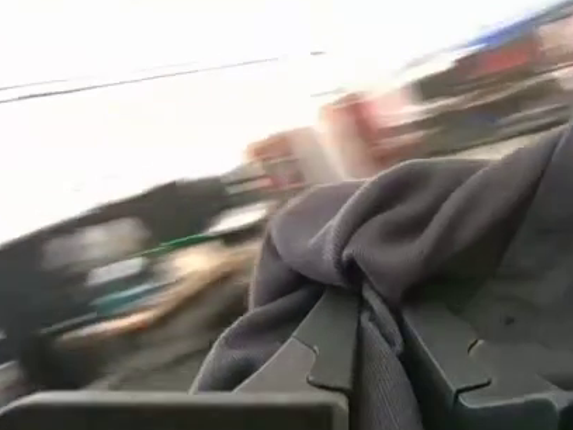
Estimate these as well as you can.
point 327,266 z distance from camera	9.5cm
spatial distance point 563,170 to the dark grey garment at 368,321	6.0cm
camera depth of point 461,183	10.1cm
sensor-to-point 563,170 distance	10.0cm
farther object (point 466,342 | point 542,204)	point 542,204
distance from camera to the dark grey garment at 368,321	8.7cm
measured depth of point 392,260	9.0cm
